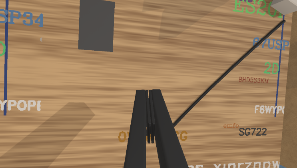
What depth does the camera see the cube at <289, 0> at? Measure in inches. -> Depth: 10.8 inches.
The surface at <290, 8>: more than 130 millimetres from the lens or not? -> Yes.
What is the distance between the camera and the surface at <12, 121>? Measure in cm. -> Its depth is about 21.7 centimetres.
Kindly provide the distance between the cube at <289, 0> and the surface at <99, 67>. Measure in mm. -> ~277 millimetres
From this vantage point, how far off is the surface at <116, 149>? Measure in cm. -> The surface at <116, 149> sits about 25.0 centimetres away.
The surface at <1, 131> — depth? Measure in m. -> Approximately 0.215 metres.
